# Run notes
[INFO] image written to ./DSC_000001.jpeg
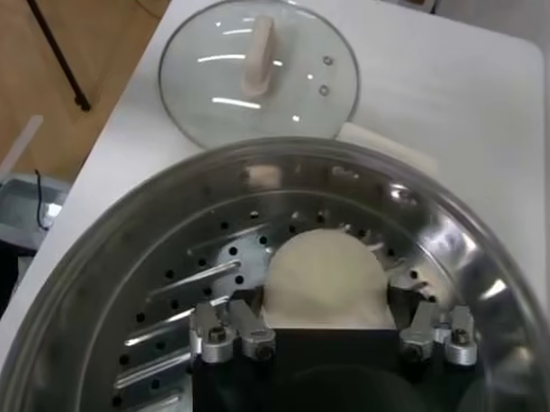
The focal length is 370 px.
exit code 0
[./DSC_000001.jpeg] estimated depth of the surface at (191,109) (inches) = 20.2
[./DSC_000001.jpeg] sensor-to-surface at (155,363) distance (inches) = 10.2
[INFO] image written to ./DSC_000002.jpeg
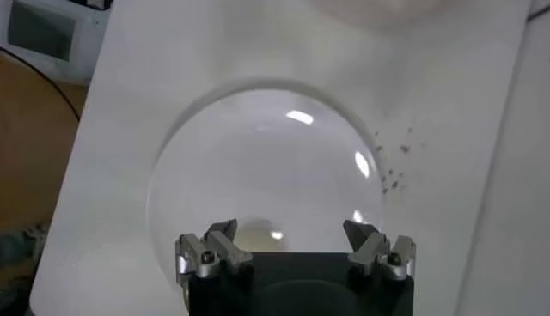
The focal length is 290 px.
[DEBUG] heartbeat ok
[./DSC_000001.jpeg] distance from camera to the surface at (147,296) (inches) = 10.9
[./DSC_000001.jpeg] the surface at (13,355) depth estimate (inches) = 7.8
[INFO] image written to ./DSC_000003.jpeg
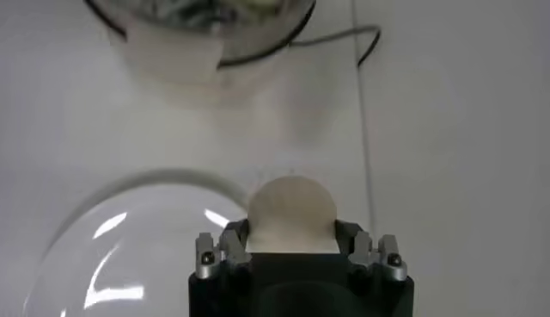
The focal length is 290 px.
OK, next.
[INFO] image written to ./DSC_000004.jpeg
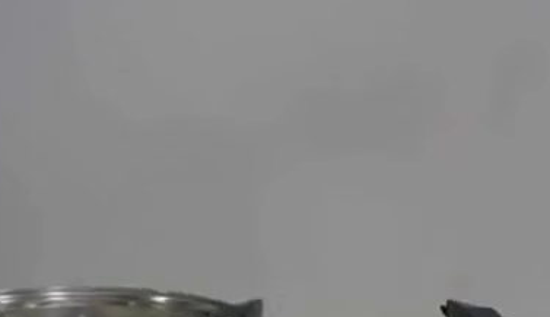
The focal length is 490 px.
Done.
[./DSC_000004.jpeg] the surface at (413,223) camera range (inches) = 21.3
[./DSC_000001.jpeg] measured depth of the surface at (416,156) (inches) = 10.5
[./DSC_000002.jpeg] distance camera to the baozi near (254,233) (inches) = 15.6
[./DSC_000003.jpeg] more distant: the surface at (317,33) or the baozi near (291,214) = surface at (317,33)
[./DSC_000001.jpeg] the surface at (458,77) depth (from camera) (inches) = 21.6
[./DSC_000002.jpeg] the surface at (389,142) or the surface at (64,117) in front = surface at (389,142)
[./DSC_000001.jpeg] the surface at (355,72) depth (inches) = 21.2
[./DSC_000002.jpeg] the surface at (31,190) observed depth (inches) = 41.2
